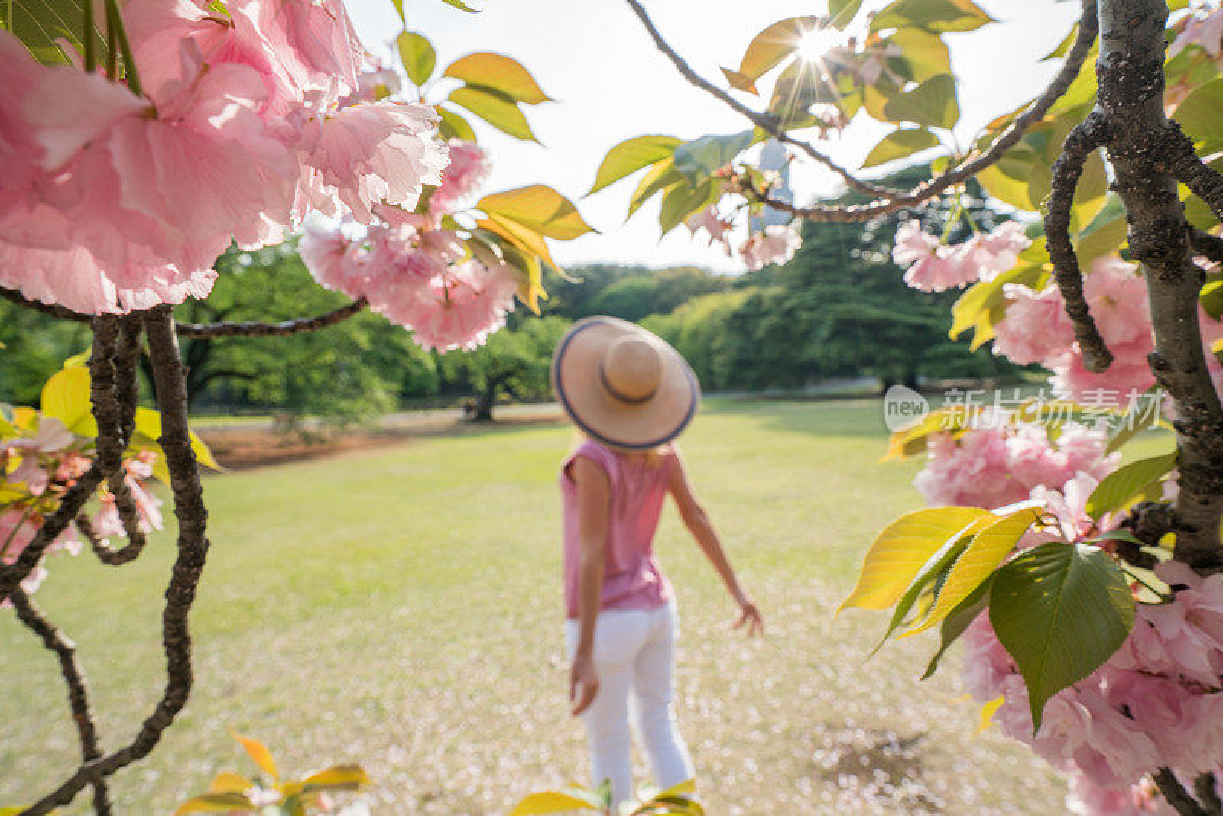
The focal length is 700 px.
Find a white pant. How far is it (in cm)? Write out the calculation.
Location: (652, 694)
Endpoints: (629, 610), (630, 796)
Size in pixels = √((630 − 629)² + (796 − 610)²) = 186 px
Physical size ≈ 48.1 cm
Depth = focal length × physical size ÷ size in pixels = 700 × 48.1 ÷ 186 = 181.0 cm
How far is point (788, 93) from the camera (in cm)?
85.7
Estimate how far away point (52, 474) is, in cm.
89.9
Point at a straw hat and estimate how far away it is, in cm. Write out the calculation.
Location: (622, 384)
Endpoints: (560, 344), (687, 424)
Size in pixels = √((687 − 560)² + (424 − 344)²) = 150 px
Physical size ≈ 43.0 cm
Depth = focal length × physical size ÷ size in pixels = 700 × 43.0 ÷ 150 = 200.7 cm
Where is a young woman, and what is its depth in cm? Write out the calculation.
Location: (621, 541)
Endpoints: (621, 321), (630, 793)
Size in pixels = √((630 − 621)² + (793 − 321)²) = 472 px
Physical size ≈ 127.3 cm
Depth = focal length × physical size ÷ size in pixels = 700 × 127.3 ÷ 472 = 188.8 cm
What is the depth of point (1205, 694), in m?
0.699
